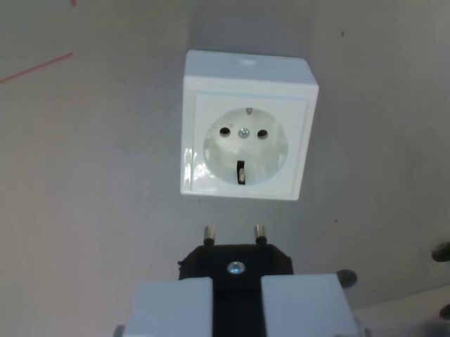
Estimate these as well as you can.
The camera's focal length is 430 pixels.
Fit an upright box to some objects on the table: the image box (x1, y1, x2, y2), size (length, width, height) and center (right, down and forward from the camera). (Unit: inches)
white power socket: [181, 51, 319, 200]; [2.4, 2.3, 2.1]; [0.4, -0.9, 8.6] in

